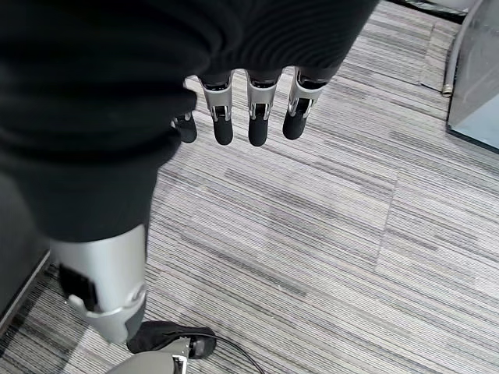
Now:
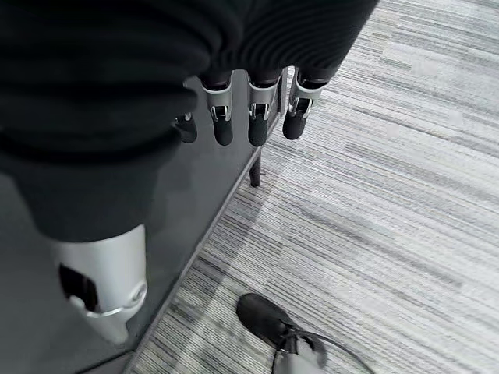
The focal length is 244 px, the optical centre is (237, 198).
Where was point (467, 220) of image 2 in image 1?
[317, 237]
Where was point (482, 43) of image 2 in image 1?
[352, 73]
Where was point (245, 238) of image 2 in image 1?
hidden
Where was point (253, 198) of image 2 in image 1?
hidden
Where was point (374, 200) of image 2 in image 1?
[245, 222]
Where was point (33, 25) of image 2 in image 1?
on the gripper
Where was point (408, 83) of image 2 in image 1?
[284, 112]
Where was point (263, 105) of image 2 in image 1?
on the gripper
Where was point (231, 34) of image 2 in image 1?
on the gripper
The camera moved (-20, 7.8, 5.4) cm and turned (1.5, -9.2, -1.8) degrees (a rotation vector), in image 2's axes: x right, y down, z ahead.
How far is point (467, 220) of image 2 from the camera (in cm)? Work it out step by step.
Match in image 1: (317, 237)
Lens distortion: small
With the camera's turn undone = (317, 237) rotated by (-1.5, 9.2, 1.8) degrees = (362, 250)
Disparity in x = 362 - 467 = -105 px
Pixels from centre = 362 - 237 = 125 px
Depth = (focal length · move right - pixels from centre · move ahead) / disparity = (244 · (-20) - 125 · 5.4) / (-105) = (-4880 - 675) / (-105) = -5555 / (-105) = 52.9 cm
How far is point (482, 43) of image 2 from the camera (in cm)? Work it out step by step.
Match in image 1: (352, 73)
Lens distortion: too large to triangulate
Depth ≈ 69.6 cm
